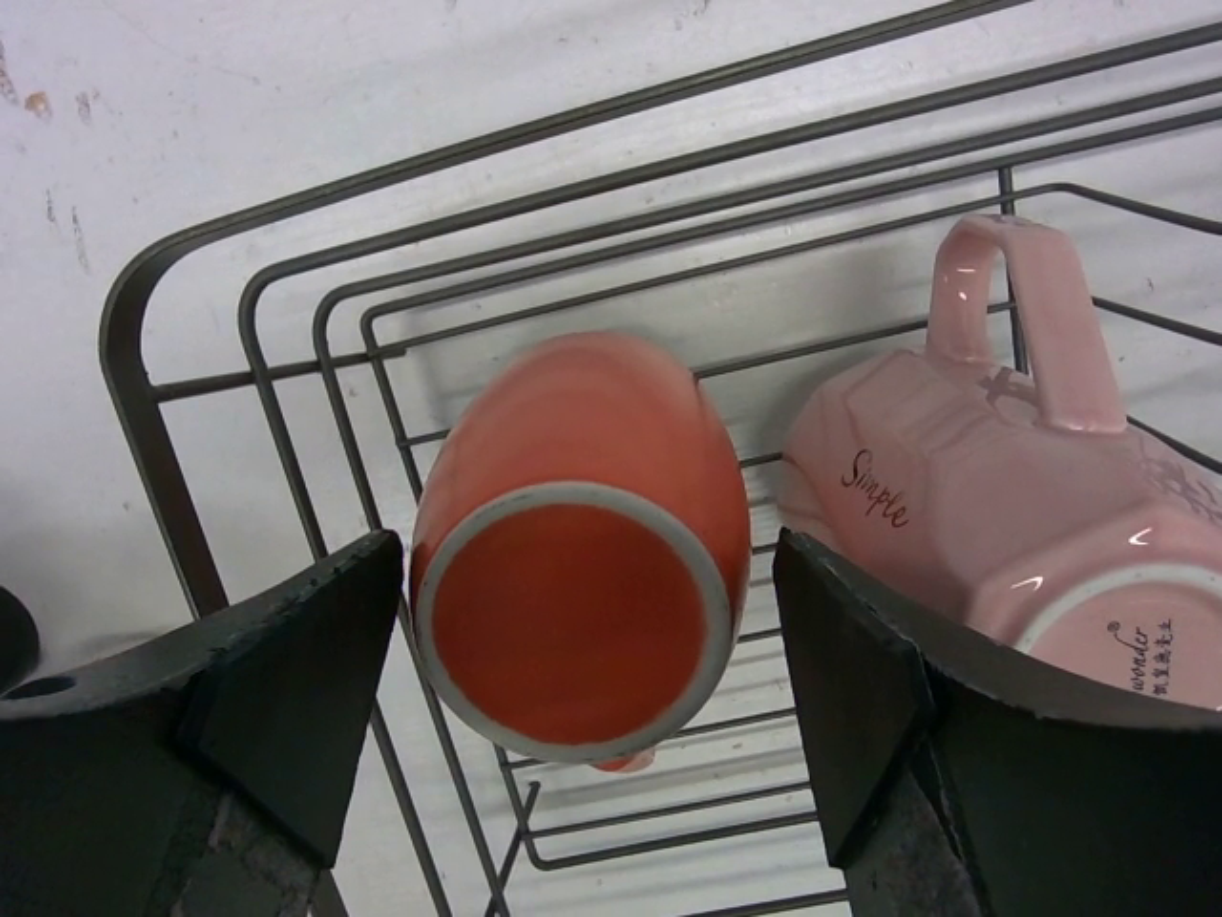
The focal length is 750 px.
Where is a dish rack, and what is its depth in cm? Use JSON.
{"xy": [995, 157], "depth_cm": 23.2}
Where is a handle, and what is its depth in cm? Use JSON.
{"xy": [1075, 381], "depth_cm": 14.6}
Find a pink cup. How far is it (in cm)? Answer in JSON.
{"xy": [999, 495], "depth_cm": 13.7}
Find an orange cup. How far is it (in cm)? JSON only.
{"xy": [583, 539], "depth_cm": 13.1}
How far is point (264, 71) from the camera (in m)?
0.230
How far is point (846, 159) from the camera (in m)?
0.233
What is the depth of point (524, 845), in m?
0.302
